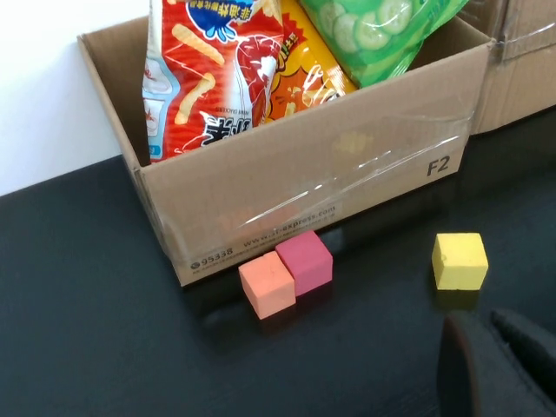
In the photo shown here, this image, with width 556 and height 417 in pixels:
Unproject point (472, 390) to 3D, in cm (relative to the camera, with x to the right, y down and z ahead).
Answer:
(3.0, 2.7, 8.1)

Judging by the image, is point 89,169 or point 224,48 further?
point 89,169

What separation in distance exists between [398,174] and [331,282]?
4.98 inches

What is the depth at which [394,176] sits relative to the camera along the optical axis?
508 mm

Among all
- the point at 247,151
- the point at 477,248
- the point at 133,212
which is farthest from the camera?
the point at 133,212

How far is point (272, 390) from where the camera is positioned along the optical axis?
0.410m

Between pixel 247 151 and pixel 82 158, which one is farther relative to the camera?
pixel 82 158

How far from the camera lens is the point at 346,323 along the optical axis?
0.445 meters

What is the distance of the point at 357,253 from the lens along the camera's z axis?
1.624 ft

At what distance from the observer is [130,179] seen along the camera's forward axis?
1.931 ft

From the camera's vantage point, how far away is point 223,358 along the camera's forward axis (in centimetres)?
43.2

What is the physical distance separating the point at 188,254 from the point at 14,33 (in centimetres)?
26.1

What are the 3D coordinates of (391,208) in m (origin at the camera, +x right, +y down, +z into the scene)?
(0.118, -0.007, 0.531)

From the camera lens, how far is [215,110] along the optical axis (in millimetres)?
405

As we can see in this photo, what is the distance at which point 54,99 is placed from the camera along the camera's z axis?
0.542 metres

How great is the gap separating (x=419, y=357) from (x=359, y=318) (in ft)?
0.187

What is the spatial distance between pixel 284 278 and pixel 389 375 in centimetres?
11.2

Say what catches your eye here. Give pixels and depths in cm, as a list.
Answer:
- red bag [208, 79]: 39.9 cm
